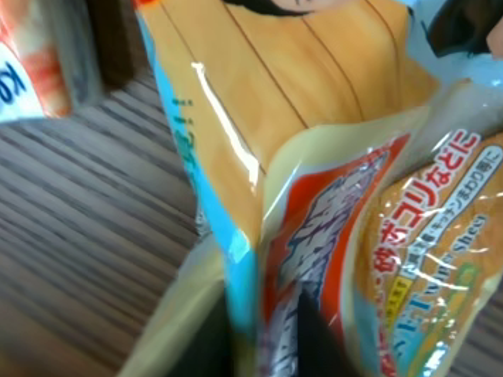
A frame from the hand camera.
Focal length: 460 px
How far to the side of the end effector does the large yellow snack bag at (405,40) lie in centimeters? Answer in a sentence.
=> It comes to 2.3 cm to the right.
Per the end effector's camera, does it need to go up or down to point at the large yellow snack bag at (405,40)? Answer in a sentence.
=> Camera frame says up.
